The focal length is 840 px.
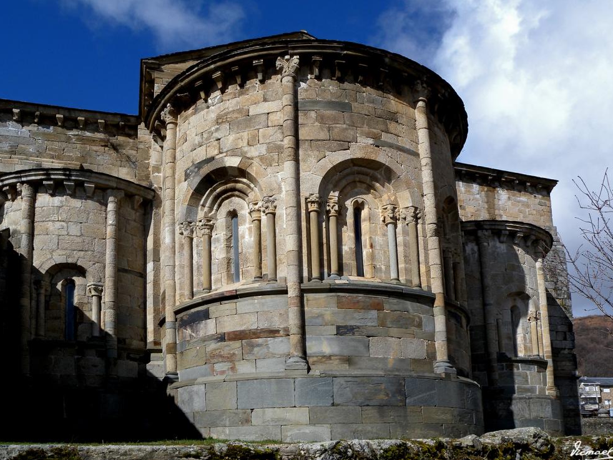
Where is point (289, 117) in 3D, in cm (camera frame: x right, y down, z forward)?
(-36, -243, 1814)

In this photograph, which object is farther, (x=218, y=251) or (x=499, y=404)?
(x=499, y=404)

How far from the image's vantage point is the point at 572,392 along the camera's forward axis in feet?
99.5

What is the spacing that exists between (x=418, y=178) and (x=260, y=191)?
367cm

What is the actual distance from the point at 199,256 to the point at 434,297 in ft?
17.5

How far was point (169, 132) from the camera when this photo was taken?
797 inches

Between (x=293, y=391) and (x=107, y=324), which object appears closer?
(x=293, y=391)

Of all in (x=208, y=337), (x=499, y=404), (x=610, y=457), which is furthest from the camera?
(x=499, y=404)

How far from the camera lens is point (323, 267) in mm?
17563

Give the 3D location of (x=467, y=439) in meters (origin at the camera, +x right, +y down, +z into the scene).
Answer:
(2.79, 3.63, 14.52)

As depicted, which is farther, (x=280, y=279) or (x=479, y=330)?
(x=479, y=330)

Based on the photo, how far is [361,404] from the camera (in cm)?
1642

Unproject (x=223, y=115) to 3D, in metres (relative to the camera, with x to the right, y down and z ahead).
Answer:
(-1.90, -2.62, 19.09)

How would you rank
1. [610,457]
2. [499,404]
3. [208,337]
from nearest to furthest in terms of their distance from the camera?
[610,457] → [208,337] → [499,404]

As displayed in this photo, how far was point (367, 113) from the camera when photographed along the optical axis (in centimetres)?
1890

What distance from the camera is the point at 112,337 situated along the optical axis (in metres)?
20.0

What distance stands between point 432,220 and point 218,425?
21.3 ft

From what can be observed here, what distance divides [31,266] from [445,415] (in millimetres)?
10174

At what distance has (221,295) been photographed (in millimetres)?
17629

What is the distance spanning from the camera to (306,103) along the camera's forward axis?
729 inches

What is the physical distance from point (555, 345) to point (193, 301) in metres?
17.4

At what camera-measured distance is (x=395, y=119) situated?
63.1ft

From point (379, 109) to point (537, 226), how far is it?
9.47m
